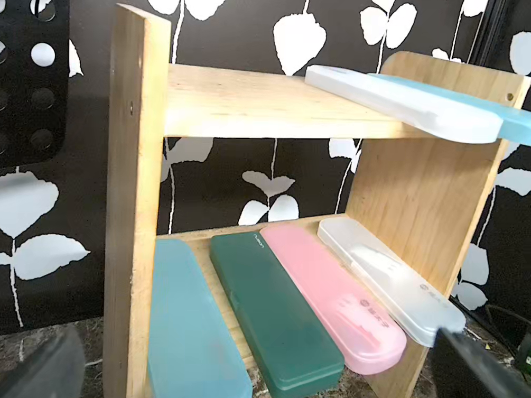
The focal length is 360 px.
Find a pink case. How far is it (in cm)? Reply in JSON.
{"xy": [370, 338], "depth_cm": 34.8}
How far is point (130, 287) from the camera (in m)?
0.251
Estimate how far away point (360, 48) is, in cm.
69.0
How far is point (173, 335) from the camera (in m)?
0.317
